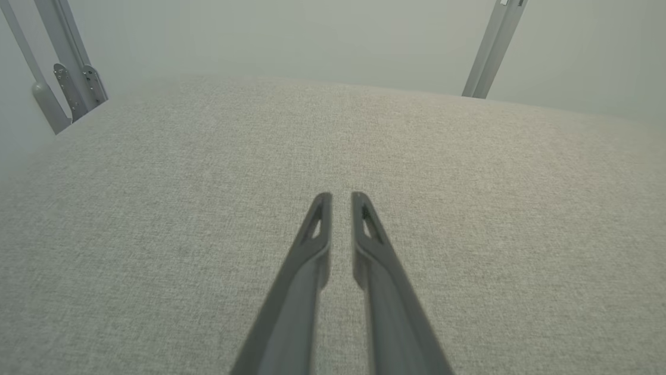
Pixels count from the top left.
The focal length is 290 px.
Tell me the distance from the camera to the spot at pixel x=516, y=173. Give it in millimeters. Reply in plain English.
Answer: Measured from the camera, the spot at pixel x=516, y=173 is 271 mm away.
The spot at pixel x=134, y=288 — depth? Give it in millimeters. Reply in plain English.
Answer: Along the camera's viewing axis, the spot at pixel x=134, y=288 is 165 mm out.
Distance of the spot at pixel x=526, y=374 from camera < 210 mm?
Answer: yes
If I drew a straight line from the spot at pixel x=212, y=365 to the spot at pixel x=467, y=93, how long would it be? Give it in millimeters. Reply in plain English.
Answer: Measured in 3D, the distance from the spot at pixel x=212, y=365 to the spot at pixel x=467, y=93 is 800 mm.
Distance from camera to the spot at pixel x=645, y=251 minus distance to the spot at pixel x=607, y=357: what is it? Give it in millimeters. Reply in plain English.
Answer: From the viewpoint, the spot at pixel x=645, y=251 is farther than the spot at pixel x=607, y=357 by approximately 53 mm.
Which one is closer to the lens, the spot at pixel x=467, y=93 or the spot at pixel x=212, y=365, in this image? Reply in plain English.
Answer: Looking at the spot at pixel x=467, y=93 and the spot at pixel x=212, y=365, what sits nearer the lens is the spot at pixel x=212, y=365.
